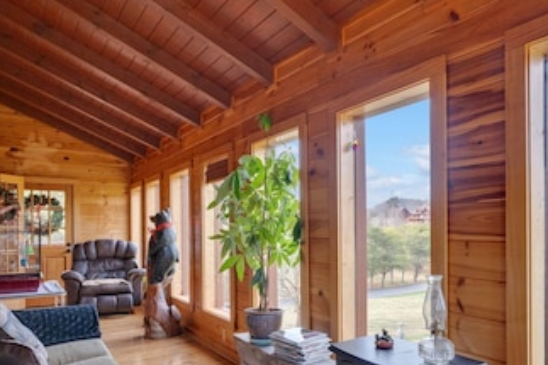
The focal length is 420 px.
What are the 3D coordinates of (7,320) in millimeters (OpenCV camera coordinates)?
(-1473, 792, 2486)

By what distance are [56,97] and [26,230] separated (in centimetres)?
269

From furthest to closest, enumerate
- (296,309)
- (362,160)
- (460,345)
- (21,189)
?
(21,189), (296,309), (362,160), (460,345)

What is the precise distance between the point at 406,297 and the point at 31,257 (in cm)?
680

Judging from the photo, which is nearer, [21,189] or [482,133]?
[482,133]

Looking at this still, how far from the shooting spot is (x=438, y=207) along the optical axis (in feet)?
6.91

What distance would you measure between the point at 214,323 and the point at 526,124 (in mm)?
3818

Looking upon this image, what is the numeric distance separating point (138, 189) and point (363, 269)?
6.06 meters

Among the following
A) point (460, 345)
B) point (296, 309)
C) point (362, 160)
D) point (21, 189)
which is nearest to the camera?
point (460, 345)

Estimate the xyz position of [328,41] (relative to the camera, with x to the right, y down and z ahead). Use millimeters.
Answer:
(383, -905, 2871)

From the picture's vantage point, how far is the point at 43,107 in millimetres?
7115

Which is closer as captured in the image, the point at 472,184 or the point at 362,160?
the point at 472,184

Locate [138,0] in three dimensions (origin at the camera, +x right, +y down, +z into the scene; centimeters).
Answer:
(-98, -133, 348)

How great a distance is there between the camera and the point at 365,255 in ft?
9.37

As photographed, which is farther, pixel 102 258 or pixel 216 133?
pixel 102 258

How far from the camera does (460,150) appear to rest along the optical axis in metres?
2.03

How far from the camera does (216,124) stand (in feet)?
15.6

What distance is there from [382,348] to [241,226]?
5.11 ft

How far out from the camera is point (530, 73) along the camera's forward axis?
1.76 meters

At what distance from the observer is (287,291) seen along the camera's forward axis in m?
3.68

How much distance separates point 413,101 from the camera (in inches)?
100

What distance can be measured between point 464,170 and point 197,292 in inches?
156

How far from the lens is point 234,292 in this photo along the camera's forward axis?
4150 millimetres
